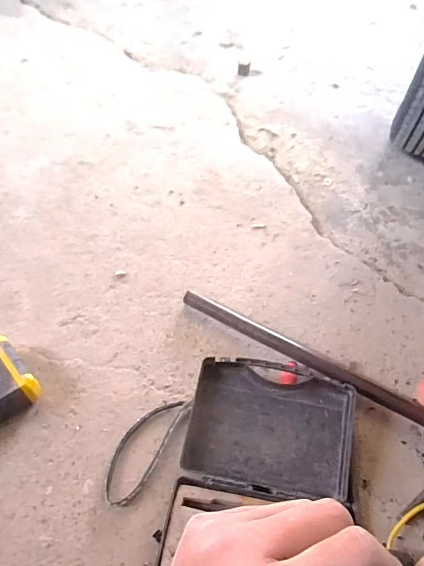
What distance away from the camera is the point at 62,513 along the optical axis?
0.600m

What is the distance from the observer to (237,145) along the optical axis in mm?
1387

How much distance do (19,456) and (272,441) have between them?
0.467 metres

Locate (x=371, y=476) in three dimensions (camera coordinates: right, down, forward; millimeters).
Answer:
(302, 369, 683)

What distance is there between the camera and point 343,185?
1322mm

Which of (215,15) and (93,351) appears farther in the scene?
(215,15)

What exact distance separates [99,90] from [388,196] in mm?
1038

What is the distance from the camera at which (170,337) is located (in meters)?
0.867

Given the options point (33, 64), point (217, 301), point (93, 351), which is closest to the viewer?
point (93, 351)

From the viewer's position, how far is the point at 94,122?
4.702 feet

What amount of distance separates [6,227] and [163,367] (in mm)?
585

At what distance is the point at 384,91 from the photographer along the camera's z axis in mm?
1680

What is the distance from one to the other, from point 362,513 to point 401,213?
90.3 centimetres

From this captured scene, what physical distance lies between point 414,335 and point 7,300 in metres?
0.946

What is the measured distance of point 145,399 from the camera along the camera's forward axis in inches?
29.89

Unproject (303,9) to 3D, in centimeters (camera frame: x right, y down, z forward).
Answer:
(39.2, -110.8, 205.6)

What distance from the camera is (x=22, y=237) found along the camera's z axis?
1065 millimetres

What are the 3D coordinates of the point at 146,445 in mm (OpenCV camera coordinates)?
(-123, 307, 688)

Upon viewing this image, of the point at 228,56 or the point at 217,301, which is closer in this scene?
the point at 217,301

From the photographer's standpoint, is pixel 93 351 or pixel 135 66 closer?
pixel 93 351

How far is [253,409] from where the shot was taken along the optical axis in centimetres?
71.9

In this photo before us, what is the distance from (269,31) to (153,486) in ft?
6.075

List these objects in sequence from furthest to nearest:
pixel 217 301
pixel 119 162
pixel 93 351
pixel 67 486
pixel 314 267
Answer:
pixel 119 162 → pixel 314 267 → pixel 217 301 → pixel 93 351 → pixel 67 486
